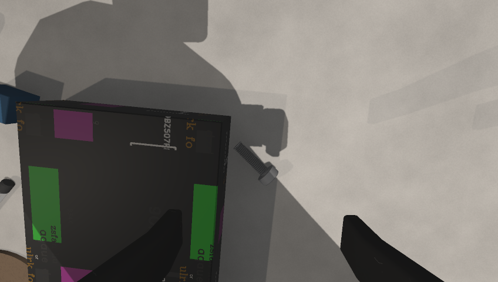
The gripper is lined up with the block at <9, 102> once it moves 16.9 cm to the left and 4.4 cm up.
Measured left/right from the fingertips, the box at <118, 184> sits 8.8 cm to the left.
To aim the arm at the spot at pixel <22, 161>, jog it 15.1 cm to the left and 0.8 cm up.
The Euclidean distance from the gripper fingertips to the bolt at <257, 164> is 9.0 cm.
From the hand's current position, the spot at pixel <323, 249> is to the right.
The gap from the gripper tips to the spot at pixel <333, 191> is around 11.6 cm.
